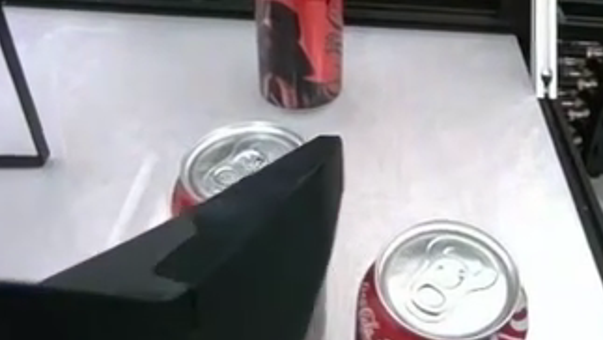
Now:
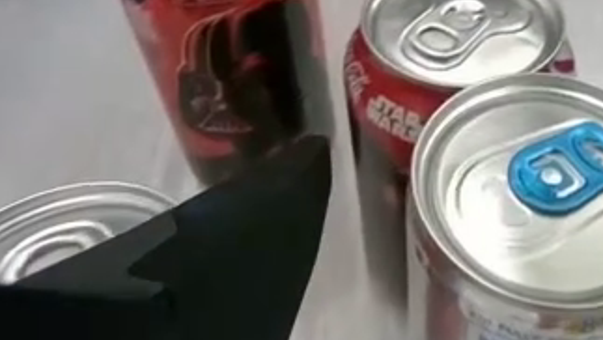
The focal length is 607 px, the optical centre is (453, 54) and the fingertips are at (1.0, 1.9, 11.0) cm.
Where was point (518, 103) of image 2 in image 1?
out of view
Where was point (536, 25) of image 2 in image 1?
[501, 282]
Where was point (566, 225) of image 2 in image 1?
out of view
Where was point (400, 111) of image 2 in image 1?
out of view
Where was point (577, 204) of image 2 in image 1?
out of view
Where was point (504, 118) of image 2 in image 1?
out of view
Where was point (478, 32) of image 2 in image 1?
[459, 290]
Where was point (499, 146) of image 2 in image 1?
out of view
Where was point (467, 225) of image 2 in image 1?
out of view
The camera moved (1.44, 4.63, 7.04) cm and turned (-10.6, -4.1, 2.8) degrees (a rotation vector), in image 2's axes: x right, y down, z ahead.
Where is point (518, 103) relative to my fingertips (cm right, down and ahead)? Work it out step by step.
In image 1: out of view, so can't triangulate
Estimated depth ≈ 11.6 cm
Right of the camera = (x − centre x) × depth ÷ focal length = (518 − 453) × 11.6 ÷ 607 = 1.2 cm
Down from the camera = (y − centre y) × depth ÷ focal length = (103 − 54) × 11.6 ÷ 607 = 0.9 cm
Offset = (right, down, depth) − fingertips = (1.2, 0.9, 11.6) − (1.0, 1.9, 11.0) = (0.2, -1.0, 0.6) cm
Between the fingers? maybe
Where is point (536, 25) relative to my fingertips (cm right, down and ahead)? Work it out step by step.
In image 1: (501, 282)
Lens distortion: small
With the camera's turn undone = (501, 282) rotated by (10.6, 4.1, -2.8) degrees = (550, 159)
Shift in y = 159 − 25 = 134 px
Pixels from centre = 159 − 54 = 105 px
Depth = (focal length × move down − pixels from centre × move ahead) ÷ shift = (607 × 4.63 − 105 × 7.04) ÷ 134 = (2810.41 − 739.2) ÷ 134 = 2071.21 ÷ 134 = 15.5 cm
Right of the camera = (x − centre x) × depth ÷ focal length = (536 − 453) × 15.5 ÷ 607 = 2.1 cm
Down from the camera = (y − centre y) × depth ÷ focal length = (25 − 54) × 15.5 ÷ 607 = -0.7 cm
Offset = (right, down, depth) − fingertips = (2.1, -0.7, 15.5) − (1.0, 1.9, 11.0) = (1.1, -2.6, 4.5) cm
Between the fingers? no
